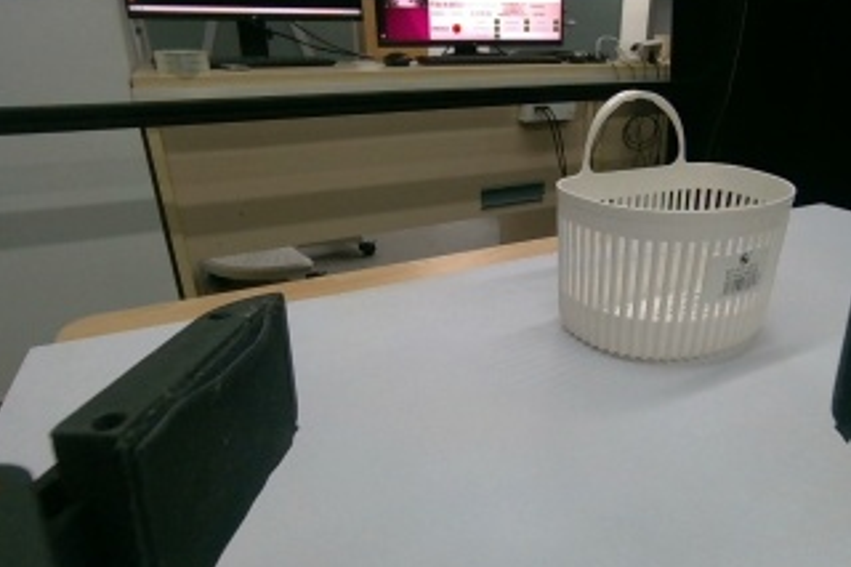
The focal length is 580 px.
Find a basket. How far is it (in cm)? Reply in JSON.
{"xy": [674, 227], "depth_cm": 32.4}
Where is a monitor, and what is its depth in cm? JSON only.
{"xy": [464, 6], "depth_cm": 177.8}
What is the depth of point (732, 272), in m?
0.34
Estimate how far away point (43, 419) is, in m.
0.31
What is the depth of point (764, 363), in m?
0.36
